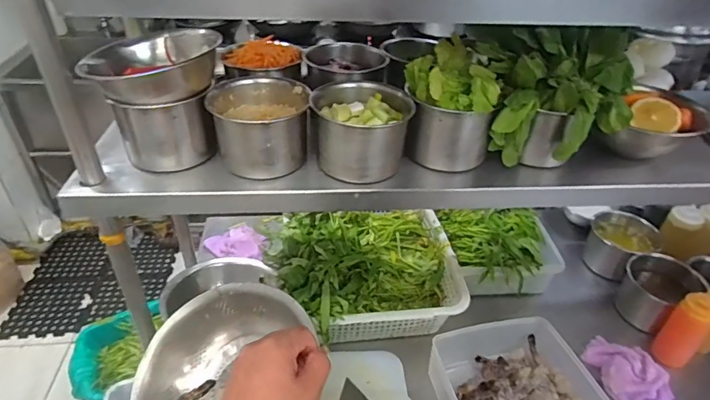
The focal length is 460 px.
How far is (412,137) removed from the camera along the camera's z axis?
0.58m

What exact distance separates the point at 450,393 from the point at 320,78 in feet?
1.72

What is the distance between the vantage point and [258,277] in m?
0.94

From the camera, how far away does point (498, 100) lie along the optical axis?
0.52 m

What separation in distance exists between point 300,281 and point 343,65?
1.282 ft

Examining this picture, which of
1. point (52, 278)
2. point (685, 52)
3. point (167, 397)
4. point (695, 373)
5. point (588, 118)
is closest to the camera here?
point (588, 118)

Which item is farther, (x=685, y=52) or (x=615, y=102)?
(x=685, y=52)

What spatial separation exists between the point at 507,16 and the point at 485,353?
0.89 metres

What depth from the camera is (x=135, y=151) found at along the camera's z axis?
0.54 meters

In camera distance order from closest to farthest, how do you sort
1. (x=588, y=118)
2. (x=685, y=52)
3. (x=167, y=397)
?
(x=588, y=118), (x=167, y=397), (x=685, y=52)

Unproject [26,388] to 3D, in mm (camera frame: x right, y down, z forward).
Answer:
(-1163, 669, 1613)

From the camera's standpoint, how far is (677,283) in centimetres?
95.1

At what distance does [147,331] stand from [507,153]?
56.8cm

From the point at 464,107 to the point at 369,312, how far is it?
46.2cm

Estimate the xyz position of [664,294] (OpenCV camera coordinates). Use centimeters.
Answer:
(64.6, 19.7, 95.0)

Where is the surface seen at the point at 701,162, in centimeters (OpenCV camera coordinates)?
(46.8, -5.1, 61.5)

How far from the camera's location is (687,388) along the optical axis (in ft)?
3.07

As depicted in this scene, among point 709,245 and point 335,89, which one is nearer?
point 335,89

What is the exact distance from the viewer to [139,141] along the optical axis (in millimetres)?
534

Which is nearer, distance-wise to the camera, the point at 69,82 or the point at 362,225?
the point at 69,82

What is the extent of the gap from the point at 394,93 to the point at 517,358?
0.60m

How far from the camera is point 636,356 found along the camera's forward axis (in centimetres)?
84.4

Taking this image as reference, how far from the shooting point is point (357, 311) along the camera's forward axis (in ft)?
2.76
